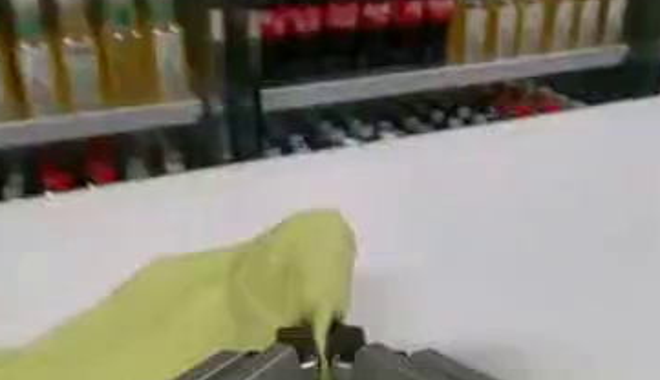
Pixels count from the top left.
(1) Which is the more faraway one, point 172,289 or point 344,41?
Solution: point 344,41
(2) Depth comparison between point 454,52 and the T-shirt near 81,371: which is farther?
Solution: point 454,52
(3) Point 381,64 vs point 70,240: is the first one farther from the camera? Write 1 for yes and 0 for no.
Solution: 1
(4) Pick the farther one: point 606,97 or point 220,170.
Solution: point 606,97
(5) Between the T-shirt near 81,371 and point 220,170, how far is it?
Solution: around 0.303m
